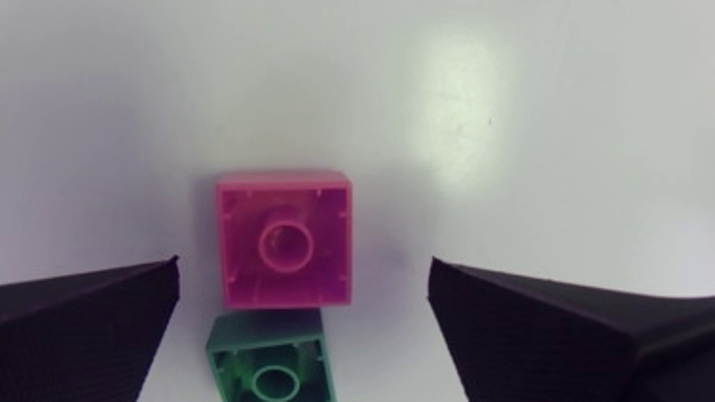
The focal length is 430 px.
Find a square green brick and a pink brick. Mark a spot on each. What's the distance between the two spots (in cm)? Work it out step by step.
Square green brick: at (264, 346), depth ≈ 10.7 cm
Pink brick: at (281, 209), depth ≈ 10.8 cm
Offset in the image plane ≈ 3.7 cm
Depth offset = 10.8 − 10.7 = 0.1 cm
Distance = √(offset in the image plane² + depth offset²) = √(3.7² + 0.1²) = 3.7 cm
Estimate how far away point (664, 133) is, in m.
0.127
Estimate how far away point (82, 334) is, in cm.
6.1
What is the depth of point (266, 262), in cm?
10.5
